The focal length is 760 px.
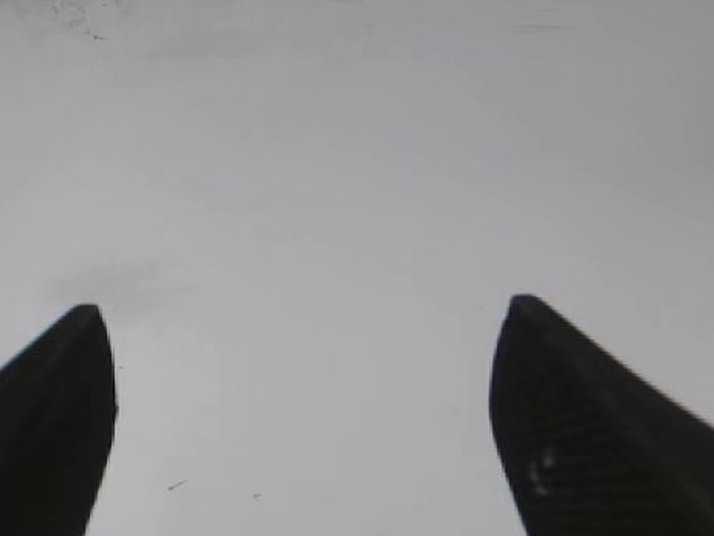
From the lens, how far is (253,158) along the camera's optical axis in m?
0.382

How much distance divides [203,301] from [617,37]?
28.1cm

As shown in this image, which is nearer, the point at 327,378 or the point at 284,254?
the point at 327,378

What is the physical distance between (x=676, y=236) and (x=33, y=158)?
318mm

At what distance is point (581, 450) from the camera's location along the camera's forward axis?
0.093 m

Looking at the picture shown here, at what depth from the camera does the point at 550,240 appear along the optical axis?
37.1 centimetres

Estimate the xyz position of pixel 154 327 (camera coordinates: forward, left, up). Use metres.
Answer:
(0.336, 0.090, -0.026)

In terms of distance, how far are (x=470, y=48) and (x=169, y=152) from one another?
0.179 m

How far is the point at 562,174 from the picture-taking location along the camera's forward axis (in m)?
0.390

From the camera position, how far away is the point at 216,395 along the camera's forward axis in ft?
1.062

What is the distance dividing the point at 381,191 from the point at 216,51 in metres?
0.128

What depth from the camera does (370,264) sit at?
358 mm

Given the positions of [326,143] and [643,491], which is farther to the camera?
[326,143]

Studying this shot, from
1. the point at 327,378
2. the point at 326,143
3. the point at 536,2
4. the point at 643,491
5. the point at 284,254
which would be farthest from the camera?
the point at 536,2

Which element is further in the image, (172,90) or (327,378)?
(172,90)

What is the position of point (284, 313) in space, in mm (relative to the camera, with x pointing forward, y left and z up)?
(343, 33, -20)

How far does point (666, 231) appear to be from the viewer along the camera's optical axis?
0.378 metres

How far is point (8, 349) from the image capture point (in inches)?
12.85

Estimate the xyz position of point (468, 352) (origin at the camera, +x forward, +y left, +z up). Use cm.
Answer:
(34.2, -4.9, -3.7)

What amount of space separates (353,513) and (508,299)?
118mm

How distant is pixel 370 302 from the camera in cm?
34.9

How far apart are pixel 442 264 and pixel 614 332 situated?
8.1 cm

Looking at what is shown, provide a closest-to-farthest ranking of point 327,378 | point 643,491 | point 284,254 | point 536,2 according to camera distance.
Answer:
point 643,491 < point 327,378 < point 284,254 < point 536,2
